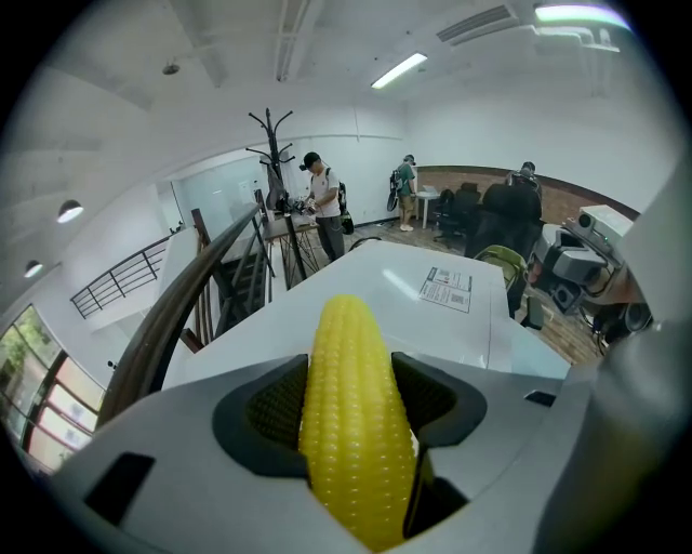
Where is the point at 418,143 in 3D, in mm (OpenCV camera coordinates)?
(1681, -3108, 3033)

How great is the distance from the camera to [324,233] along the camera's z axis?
2.165 metres

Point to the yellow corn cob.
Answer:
[351,423]

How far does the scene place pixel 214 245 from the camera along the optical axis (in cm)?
56.3

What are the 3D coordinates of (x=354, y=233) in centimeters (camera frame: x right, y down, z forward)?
(15.7, -97.6, 367.3)

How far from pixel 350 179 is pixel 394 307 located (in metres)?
3.873

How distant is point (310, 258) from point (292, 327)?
8.460 feet

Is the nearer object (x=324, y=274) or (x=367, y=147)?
(x=324, y=274)

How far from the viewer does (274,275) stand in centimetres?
202.4

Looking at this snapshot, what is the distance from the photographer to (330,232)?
2.092 metres

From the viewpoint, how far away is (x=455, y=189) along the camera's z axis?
2838 mm

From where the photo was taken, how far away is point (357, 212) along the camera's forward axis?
3813mm

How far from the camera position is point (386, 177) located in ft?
11.875

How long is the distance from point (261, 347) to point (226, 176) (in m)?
4.561

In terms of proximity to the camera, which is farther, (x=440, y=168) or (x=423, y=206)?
(x=423, y=206)

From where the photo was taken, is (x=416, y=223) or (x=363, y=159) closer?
(x=363, y=159)

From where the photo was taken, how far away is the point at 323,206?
189.0 centimetres

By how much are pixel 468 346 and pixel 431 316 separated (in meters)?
0.052
